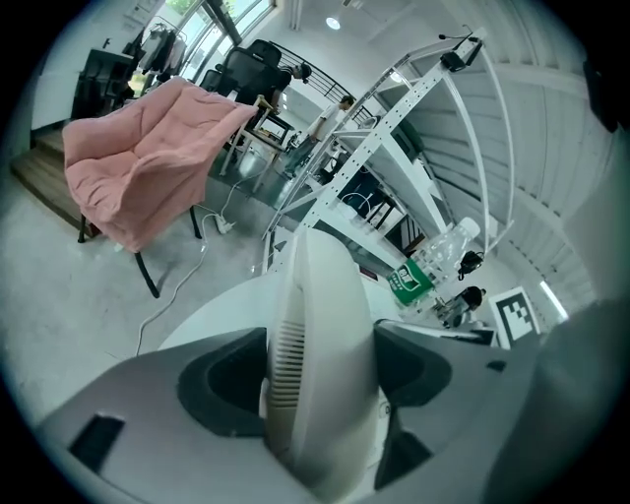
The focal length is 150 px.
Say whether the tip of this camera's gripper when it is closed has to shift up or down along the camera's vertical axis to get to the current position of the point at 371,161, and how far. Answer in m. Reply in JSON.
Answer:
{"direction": "up", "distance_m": 0.644}

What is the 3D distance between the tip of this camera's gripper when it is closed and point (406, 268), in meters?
0.167

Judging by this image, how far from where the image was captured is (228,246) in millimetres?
976

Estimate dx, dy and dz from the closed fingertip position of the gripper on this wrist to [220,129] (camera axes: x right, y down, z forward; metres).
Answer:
(-0.431, -0.588, 0.359)

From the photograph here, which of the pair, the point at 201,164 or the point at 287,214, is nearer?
the point at 201,164

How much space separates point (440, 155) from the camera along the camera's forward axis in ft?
2.567

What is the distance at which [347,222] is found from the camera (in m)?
0.647

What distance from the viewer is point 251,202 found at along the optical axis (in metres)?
1.090

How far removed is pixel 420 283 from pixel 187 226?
126.2cm

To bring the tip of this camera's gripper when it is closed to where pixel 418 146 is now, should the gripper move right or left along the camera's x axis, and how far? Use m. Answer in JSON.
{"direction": "right", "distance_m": 0.531}

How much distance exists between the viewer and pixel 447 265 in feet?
0.563

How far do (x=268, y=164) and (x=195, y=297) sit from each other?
103.4 centimetres

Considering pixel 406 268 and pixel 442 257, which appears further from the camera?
pixel 406 268

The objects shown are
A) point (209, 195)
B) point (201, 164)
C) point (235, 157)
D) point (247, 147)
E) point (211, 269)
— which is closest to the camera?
point (201, 164)

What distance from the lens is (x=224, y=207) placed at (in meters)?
1.019

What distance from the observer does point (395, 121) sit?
0.374 m

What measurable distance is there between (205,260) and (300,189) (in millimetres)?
838

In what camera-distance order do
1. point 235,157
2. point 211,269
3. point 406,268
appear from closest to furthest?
point 406,268
point 211,269
point 235,157

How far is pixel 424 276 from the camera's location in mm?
186

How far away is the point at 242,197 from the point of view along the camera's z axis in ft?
3.432

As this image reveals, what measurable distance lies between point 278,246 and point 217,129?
787 millimetres

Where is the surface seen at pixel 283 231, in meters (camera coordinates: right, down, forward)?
(-0.278, -0.165, 1.238)

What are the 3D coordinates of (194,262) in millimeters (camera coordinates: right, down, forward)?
(-727, 67, 734)

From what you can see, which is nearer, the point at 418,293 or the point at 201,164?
the point at 418,293

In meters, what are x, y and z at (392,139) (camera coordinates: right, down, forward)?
(0.267, -0.396, 0.416)

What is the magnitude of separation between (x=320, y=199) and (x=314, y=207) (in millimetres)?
39

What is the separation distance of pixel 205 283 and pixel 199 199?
1.539 feet
